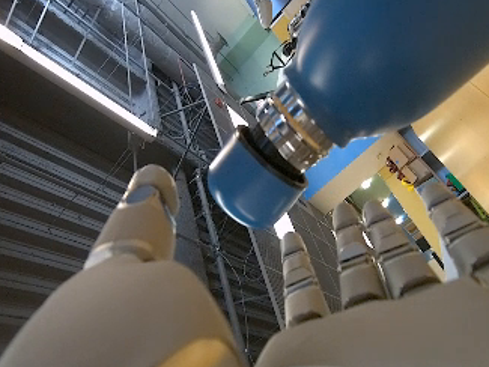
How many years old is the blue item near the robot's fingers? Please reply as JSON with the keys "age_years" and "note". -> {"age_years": null, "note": "The photo can't show how old it is."}
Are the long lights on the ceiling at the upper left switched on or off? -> Switched on
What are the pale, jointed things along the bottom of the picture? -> They are the fingers of a robot hand.
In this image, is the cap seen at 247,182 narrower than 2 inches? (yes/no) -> yes
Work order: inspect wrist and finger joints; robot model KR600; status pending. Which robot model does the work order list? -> KR600
